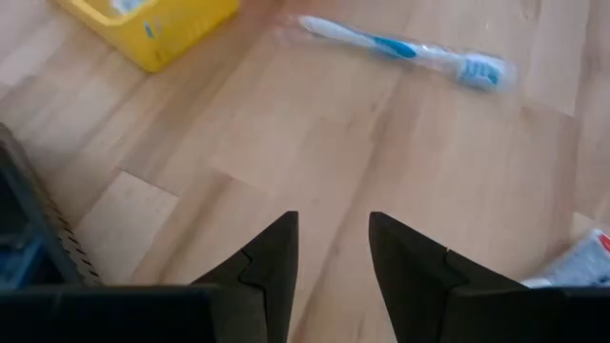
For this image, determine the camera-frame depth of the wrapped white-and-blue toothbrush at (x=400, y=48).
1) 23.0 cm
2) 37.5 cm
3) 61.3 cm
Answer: 1) 23.0 cm
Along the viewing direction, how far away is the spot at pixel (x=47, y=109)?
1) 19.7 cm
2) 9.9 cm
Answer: 1) 19.7 cm
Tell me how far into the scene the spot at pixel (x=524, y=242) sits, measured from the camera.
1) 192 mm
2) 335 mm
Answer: 1) 192 mm
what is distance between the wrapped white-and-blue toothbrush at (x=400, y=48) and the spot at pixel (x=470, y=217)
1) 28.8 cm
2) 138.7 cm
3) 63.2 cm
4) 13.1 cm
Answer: 4) 13.1 cm
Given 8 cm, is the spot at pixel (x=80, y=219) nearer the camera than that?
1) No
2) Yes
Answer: 1) No
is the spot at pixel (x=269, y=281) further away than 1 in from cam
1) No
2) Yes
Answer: 2) Yes
